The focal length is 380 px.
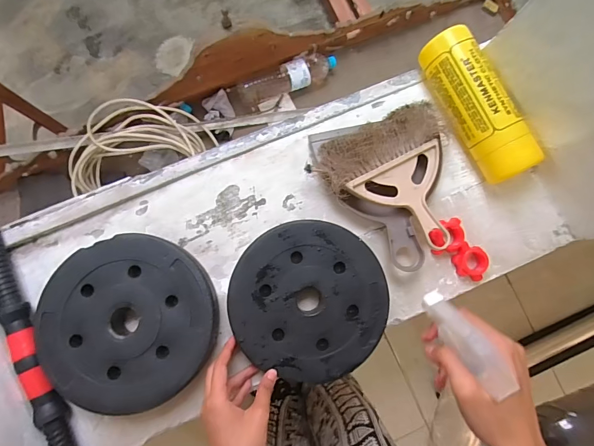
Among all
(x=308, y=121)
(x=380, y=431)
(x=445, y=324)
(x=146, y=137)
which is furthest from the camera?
(x=146, y=137)

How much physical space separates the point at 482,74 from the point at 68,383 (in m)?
0.57

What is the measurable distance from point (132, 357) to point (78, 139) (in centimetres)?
80.5

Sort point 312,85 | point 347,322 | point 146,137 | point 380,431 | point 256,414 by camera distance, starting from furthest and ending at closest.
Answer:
1. point 312,85
2. point 146,137
3. point 380,431
4. point 347,322
5. point 256,414

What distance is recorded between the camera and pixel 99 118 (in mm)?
983

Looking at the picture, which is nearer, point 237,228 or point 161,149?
point 237,228

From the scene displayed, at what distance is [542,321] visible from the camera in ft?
3.47

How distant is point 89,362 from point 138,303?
3.06 inches

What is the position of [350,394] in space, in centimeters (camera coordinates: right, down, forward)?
(9.7, 31.3, 68.5)

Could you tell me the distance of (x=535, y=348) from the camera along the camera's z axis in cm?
106.0

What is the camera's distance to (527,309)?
106.8 cm

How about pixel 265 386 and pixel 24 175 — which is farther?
pixel 24 175

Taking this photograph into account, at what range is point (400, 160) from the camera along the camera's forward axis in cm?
44.8

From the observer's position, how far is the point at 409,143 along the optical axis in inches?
17.85

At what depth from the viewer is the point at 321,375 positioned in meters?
0.42

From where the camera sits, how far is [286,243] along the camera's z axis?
42.7cm

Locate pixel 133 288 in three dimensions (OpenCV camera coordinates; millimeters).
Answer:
(-177, 70, 406)

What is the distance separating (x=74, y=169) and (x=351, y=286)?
35.01 inches

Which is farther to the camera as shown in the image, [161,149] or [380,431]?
[161,149]

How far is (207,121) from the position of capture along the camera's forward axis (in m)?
1.09

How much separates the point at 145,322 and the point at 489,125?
1.458ft

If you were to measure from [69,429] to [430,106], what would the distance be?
0.56m

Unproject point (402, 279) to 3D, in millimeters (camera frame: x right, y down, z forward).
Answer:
(131, 70, 466)
